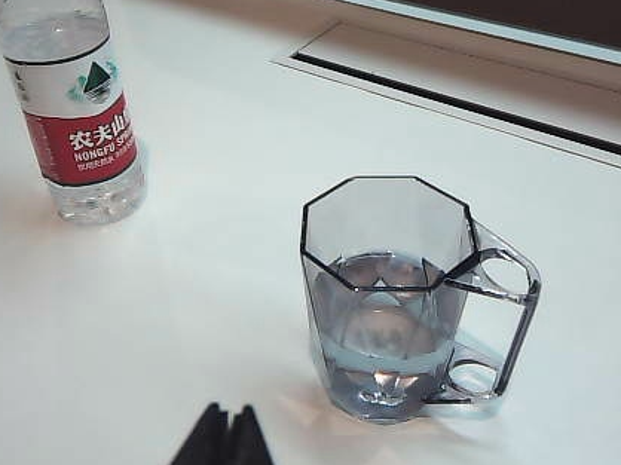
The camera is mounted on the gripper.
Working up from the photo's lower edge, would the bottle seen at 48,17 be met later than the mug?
Yes.
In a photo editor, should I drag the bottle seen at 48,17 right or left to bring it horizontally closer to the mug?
Right.
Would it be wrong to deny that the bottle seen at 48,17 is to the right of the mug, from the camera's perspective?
No.
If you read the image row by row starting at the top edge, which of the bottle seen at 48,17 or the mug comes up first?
The bottle.
